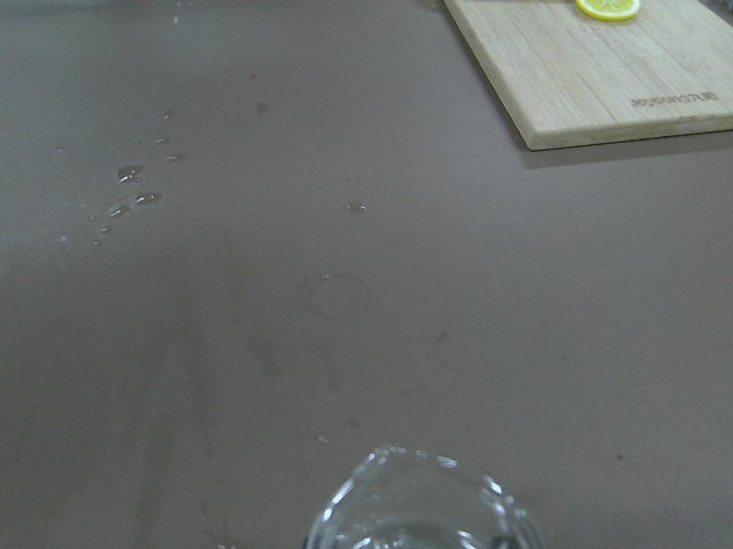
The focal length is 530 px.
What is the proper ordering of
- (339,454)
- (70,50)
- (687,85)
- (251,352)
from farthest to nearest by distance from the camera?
1. (70,50)
2. (687,85)
3. (251,352)
4. (339,454)

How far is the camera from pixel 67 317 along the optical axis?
11.89 inches

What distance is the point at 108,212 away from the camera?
35.9cm

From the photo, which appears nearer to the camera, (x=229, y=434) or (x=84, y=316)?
(x=229, y=434)

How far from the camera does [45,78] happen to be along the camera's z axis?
47.7cm

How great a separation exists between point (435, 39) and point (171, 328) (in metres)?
0.381

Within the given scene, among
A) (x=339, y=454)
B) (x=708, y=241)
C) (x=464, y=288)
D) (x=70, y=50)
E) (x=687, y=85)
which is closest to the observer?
(x=339, y=454)

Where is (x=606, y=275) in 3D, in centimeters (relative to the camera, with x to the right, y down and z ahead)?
(14.3, 0.1, 31.6)

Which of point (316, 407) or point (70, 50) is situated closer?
point (316, 407)

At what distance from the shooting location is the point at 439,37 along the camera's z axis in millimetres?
517

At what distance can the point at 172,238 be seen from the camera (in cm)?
34.2

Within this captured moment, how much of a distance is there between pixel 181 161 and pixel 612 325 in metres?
0.313

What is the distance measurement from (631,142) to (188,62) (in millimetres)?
390

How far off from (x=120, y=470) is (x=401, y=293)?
0.554ft

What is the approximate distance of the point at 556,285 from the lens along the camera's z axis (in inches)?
12.28

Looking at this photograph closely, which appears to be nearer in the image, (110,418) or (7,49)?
(110,418)

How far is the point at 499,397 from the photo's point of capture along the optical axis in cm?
26.6

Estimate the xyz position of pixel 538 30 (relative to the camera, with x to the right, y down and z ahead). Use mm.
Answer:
(157, -223, 485)

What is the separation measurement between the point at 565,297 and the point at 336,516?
17.4 cm

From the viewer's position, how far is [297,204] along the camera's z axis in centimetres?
36.2

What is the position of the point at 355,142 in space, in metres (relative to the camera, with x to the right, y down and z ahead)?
(-0.009, -0.100, 0.407)

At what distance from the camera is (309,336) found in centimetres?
29.1

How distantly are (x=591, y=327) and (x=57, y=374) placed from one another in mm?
287
